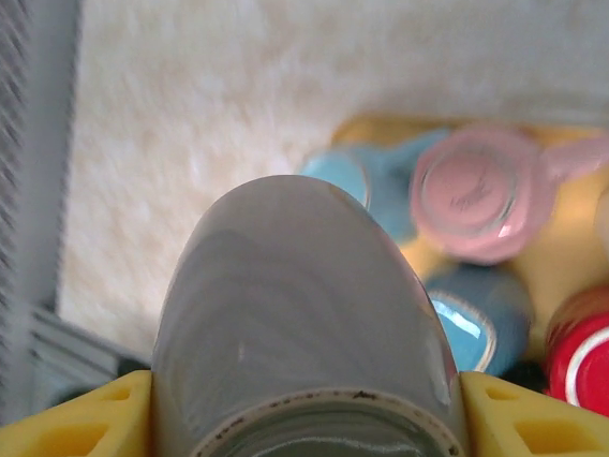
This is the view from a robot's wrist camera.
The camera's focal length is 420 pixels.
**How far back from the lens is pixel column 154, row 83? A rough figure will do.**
50 cm

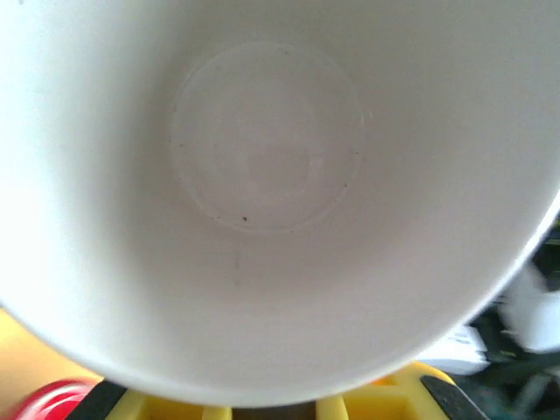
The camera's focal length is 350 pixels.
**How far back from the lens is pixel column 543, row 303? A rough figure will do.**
37 cm

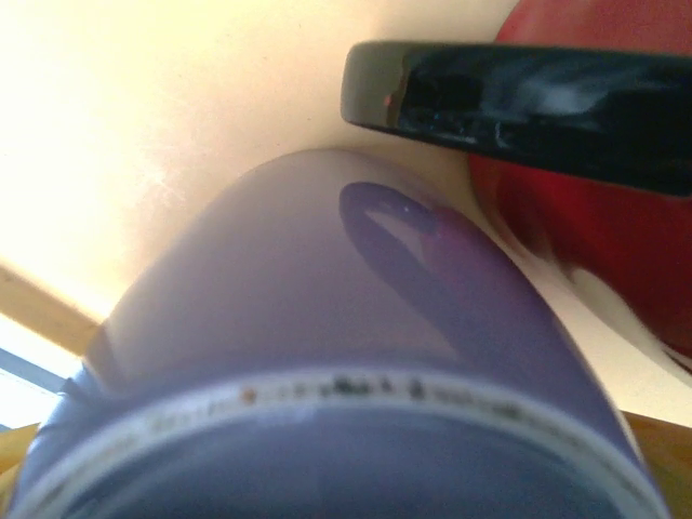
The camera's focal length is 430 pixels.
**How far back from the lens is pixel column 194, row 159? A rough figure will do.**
11 cm

